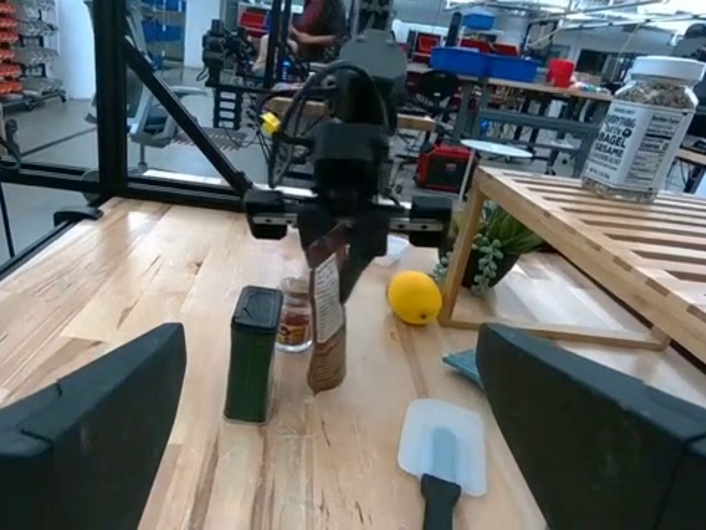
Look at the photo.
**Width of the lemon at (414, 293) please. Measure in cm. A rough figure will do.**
About 5 cm.

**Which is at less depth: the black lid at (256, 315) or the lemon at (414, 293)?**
Should be the black lid.

